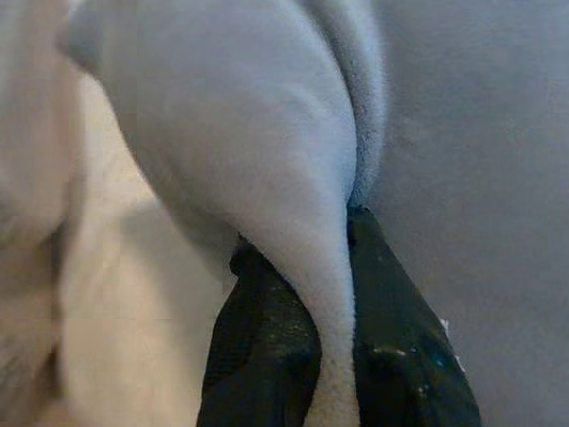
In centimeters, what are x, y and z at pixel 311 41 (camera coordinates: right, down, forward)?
(0.6, -3.5, 8.8)

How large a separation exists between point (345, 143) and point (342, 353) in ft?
0.124

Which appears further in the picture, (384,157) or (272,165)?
(384,157)

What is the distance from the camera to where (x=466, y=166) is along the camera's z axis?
97mm

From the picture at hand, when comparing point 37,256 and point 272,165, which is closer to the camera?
point 272,165

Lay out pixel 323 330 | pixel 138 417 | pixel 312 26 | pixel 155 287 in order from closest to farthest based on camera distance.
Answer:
1. pixel 323 330
2. pixel 312 26
3. pixel 138 417
4. pixel 155 287

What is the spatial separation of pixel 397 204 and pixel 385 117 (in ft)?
0.066

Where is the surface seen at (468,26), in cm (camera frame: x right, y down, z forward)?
(4.2, -4.3, 9.9)

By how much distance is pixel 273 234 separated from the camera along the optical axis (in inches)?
2.64

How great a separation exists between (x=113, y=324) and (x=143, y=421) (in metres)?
0.078

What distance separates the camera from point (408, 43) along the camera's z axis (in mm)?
100

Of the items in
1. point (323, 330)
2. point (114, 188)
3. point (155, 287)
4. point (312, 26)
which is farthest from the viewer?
point (114, 188)

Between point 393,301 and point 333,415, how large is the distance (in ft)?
0.060

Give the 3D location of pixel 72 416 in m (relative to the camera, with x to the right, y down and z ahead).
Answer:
(-0.138, 0.132, 0.284)

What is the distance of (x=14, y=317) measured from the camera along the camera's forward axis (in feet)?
0.941

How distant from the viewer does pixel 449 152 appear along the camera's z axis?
0.098 m

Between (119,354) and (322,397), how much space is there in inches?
11.19

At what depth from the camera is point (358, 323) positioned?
61mm

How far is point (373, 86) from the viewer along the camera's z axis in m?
0.093

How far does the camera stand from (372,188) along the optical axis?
0.095 metres

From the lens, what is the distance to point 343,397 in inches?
2.45

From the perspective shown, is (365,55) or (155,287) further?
(155,287)
